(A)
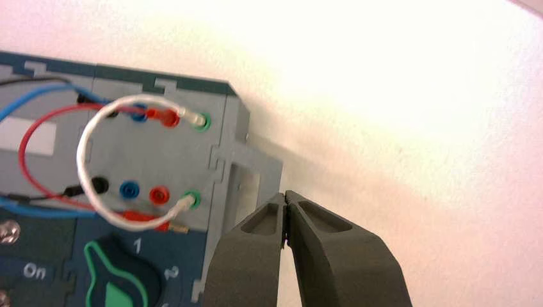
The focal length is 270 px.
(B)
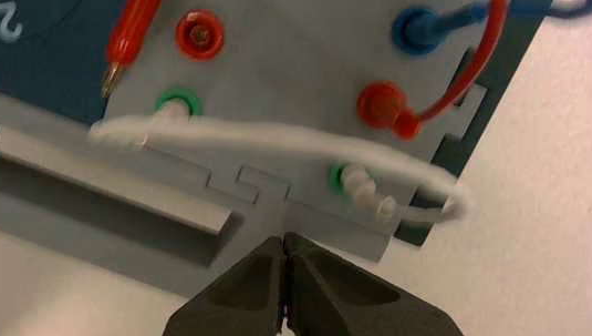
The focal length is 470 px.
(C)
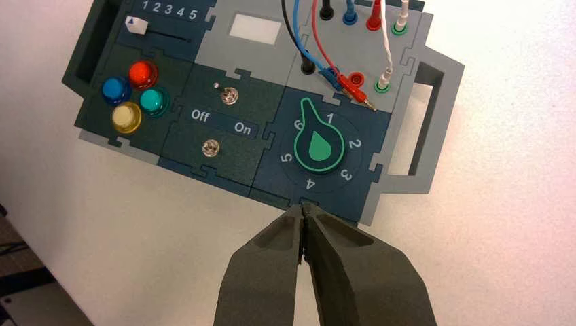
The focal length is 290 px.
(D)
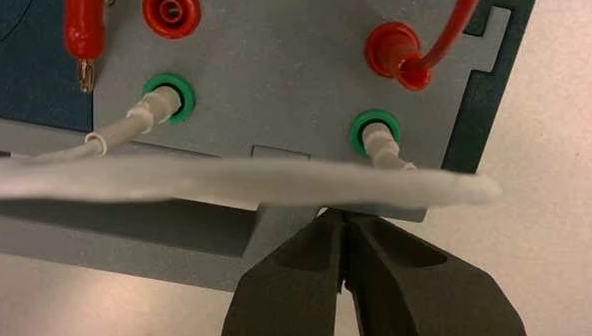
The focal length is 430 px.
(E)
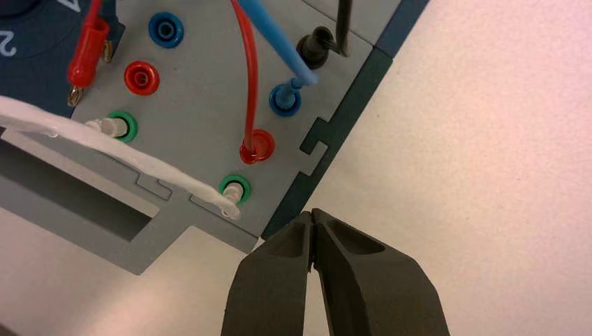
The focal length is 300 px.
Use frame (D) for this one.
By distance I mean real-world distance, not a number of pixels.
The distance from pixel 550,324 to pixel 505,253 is 5.6 cm.
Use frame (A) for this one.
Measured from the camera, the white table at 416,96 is 27.5 cm away.
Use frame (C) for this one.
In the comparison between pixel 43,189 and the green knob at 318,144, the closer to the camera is the green knob at 318,144.
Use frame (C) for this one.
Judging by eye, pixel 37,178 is 40.7 cm from the camera.
